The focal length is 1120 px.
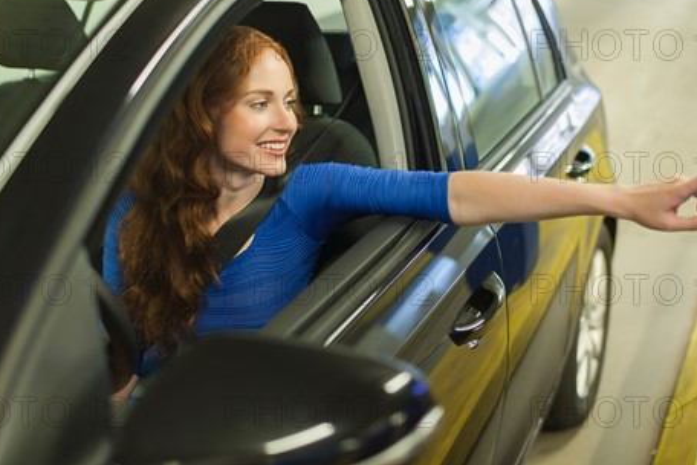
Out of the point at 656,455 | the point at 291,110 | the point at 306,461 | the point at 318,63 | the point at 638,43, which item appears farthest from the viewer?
the point at 638,43

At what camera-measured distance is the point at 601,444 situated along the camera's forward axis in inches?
132

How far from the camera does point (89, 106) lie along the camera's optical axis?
1.36 meters

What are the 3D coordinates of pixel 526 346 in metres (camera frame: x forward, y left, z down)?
(2.37, -0.38, 0.24)

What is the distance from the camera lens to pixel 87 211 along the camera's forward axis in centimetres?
129

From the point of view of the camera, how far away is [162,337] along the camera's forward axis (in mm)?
1979

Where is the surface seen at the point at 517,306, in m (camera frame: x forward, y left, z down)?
(2.27, -0.34, 0.15)

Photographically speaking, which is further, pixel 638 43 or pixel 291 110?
pixel 638 43

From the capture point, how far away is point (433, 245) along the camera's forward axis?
1991 millimetres

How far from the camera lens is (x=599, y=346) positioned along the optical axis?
3502 millimetres

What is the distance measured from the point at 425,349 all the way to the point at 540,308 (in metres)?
0.77

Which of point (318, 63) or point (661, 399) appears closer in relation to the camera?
point (318, 63)

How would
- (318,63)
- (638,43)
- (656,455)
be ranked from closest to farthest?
(318,63) → (656,455) → (638,43)

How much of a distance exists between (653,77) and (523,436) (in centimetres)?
646

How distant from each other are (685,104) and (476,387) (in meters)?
6.03

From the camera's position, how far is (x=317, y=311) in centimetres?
166

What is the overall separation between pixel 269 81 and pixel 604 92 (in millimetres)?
6147

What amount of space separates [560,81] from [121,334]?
6.17 ft

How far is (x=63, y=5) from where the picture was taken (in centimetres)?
166

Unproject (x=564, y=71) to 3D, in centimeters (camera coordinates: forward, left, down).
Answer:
(322, -63, -47)

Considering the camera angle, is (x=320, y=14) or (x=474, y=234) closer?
(x=474, y=234)

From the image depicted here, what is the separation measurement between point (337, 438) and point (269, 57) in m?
1.13

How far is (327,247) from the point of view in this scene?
2.15 meters
